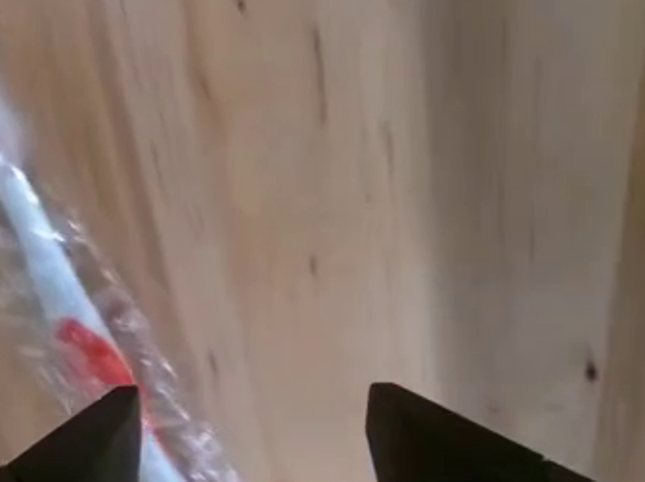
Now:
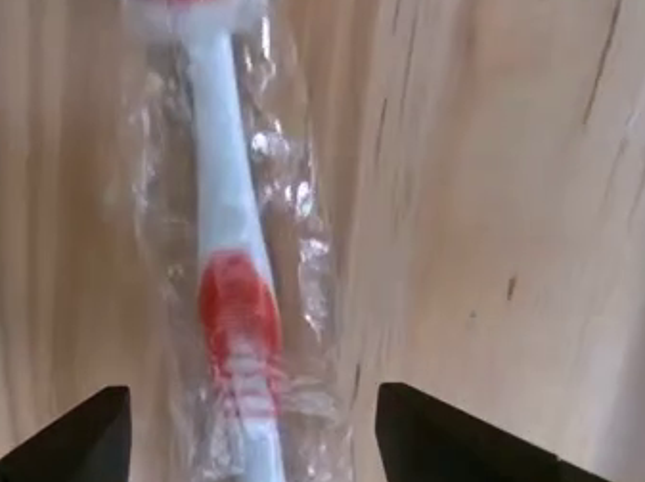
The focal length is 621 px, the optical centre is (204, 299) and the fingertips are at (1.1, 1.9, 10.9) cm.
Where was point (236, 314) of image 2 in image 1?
[92, 363]
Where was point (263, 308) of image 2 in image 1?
[109, 357]
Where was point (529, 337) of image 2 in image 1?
[343, 298]
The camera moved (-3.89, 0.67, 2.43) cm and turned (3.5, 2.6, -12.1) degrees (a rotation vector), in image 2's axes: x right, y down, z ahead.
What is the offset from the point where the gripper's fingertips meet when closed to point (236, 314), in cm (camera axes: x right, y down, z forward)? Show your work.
In image 1: (92, 363)
Lens distortion: small
Corrected for the turn = (92, 363) rotated by (-3.5, -2.6, 12.1) degrees = (47, 374)
Disparity in x = 47 − 236 = -189 px
Pixels from centre = 47 − 204 = -157 px
Depth = (focal length × move right − pixels from centre × move ahead) ÷ disparity = (621 × (-3.89) − (-157) × 2.43) ÷ (-189) = (-2415.69 − (-381.51)) ÷ (-189) = -2034.18 ÷ (-189) = 10.8 cm
Right of the camera = (x − centre x) × depth ÷ focal length = (236 − 204) × 10.8 ÷ 621 = 0.6 cm
Down from the camera = (y − centre y) × depth ÷ focal length = (314 − 299) × 10.8 ÷ 621 = 0.3 cm
Offset = (right, down, depth) − fingertips = (0.6, 0.3, 10.8) − (1.1, 1.9, 10.9) = (-0.5, -1.6, -0.1) cm
Between the fingers? maybe
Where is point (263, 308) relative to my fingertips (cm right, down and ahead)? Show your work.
In image 1: (109, 357)
Lens distortion: small
Corrected for the turn = (109, 357) rotated by (-3.5, -2.6, 12.1) degrees = (65, 371)
Disparity in x = 65 − 263 = -198 px
Pixels from centre = 65 − 204 = -139 px
Depth = (focal length × move right − pixels from centre × move ahead) ÷ disparity = (621 × (-3.89) − (-139) × 2.43) ÷ (-198) = (-2415.69 − (-337.77)) ÷ (-198) = -2077.92 ÷ (-198) = 10.5 cm
Right of the camera = (x − centre x) × depth ÷ focal length = (263 − 204) × 10.5 ÷ 621 = 1.0 cm
Down from the camera = (y − centre y) × depth ÷ focal length = (308 − 299) × 10.5 ÷ 621 = 0.2 cm
Offset = (right, down, depth) − fingertips = (1.0, 0.2, 10.5) − (1.1, 1.9, 10.9) = (-0.1, -1.7, -0.4) cm
Between the fingers? maybe
